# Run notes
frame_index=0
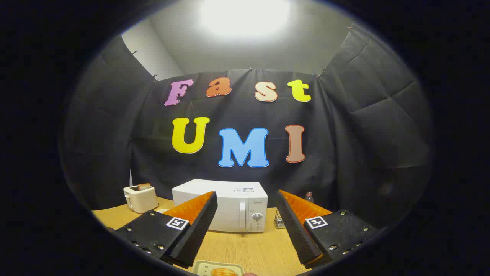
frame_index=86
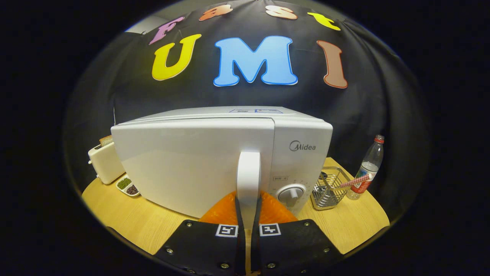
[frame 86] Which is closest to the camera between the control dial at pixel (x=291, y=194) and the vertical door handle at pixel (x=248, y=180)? The vertical door handle
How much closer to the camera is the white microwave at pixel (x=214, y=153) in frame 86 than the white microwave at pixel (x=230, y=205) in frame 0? 288 mm
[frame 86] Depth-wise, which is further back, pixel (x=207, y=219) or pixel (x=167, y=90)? Pixel (x=167, y=90)
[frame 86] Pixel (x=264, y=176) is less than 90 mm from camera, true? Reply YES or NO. NO
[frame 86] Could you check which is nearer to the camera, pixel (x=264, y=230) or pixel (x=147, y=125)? Pixel (x=264, y=230)
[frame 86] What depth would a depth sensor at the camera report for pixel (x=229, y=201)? 109 mm
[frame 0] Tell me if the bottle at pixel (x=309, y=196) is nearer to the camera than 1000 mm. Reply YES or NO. YES
